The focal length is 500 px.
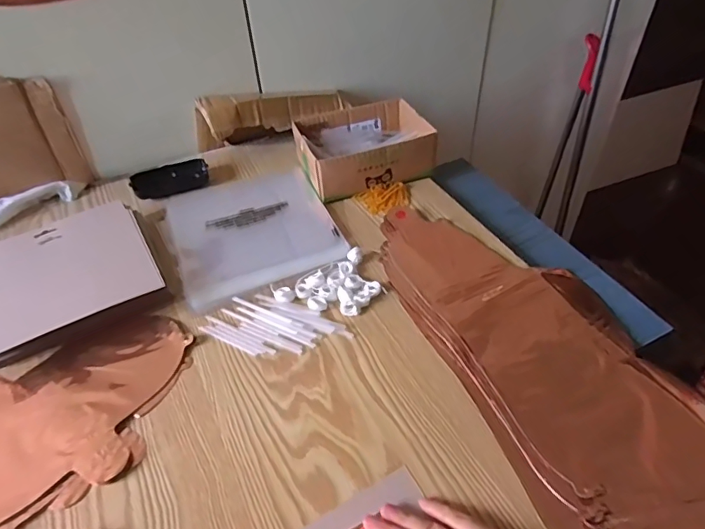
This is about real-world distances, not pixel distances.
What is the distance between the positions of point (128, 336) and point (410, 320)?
0.318 metres

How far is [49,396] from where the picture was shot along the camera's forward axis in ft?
1.649

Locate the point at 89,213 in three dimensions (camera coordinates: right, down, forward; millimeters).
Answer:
(-347, -67, 658)

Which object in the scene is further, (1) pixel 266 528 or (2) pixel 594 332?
(2) pixel 594 332

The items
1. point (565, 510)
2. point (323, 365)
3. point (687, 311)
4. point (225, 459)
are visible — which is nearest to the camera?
point (565, 510)

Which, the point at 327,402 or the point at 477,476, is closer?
the point at 477,476

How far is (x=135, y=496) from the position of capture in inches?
17.11

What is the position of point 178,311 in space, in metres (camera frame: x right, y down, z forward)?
(-0.203, 0.055, 0.581)

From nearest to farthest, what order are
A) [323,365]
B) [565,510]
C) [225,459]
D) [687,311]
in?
[565,510], [225,459], [323,365], [687,311]

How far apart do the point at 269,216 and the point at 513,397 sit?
0.395 meters

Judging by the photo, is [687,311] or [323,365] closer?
[323,365]

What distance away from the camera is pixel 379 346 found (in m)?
0.539

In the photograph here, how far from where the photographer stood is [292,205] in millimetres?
705

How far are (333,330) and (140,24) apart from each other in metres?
0.757

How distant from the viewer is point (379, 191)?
0.725m

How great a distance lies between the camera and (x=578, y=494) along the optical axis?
417 millimetres

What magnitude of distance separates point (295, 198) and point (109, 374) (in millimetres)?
333

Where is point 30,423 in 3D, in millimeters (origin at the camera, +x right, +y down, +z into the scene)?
(-313, 155, 482)

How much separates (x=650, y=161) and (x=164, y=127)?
181.4cm

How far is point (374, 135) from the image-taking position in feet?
2.587

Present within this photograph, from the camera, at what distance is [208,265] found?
2.057 feet

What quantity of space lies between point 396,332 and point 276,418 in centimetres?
15.9

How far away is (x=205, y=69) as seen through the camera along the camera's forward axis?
3.373 ft
